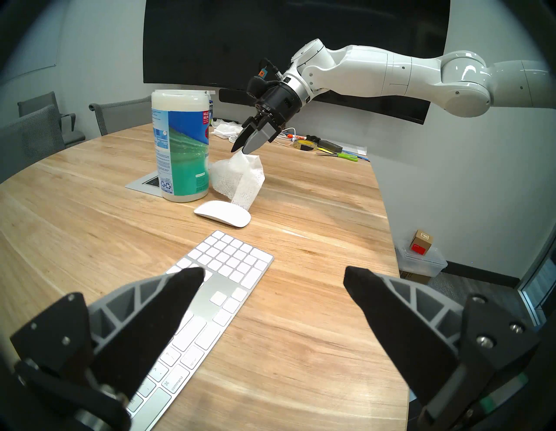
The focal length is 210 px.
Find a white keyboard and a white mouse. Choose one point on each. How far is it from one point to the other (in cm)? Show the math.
White keyboard: pixel (234, 265), depth ≈ 30.5 cm
White mouse: pixel (222, 211), depth ≈ 40.5 cm
Offset across the image ≈ 9.0 cm
Depth offset = 40.5 - 30.5 = 10.0 cm
Straight-line distance = √(offset across the image² + depth offset²) = √(9.0² + 10.0²) = 13.5 cm
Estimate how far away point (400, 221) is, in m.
1.372
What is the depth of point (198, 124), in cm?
37.5
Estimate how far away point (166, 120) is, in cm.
34.8
